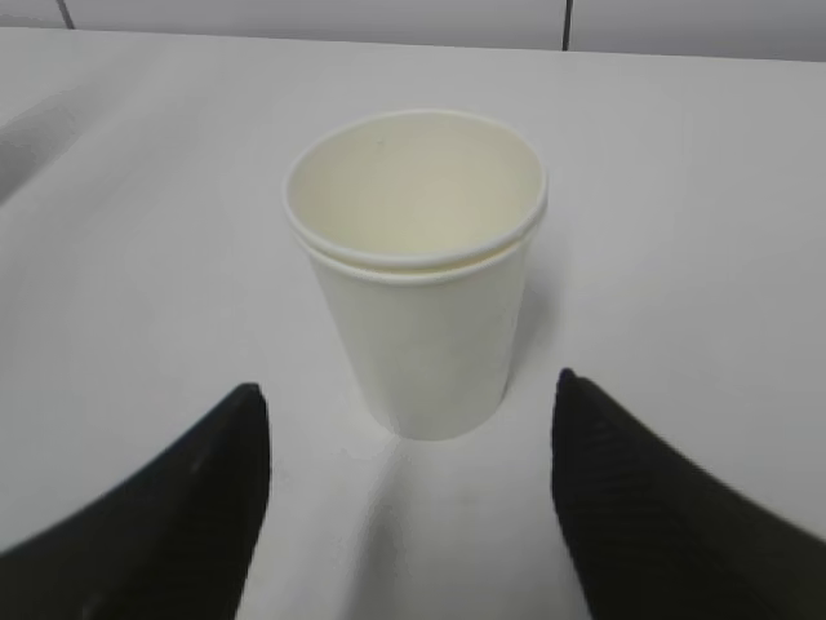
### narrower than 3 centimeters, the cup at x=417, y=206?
No

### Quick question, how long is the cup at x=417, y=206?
102 millimeters

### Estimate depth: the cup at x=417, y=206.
230 millimeters

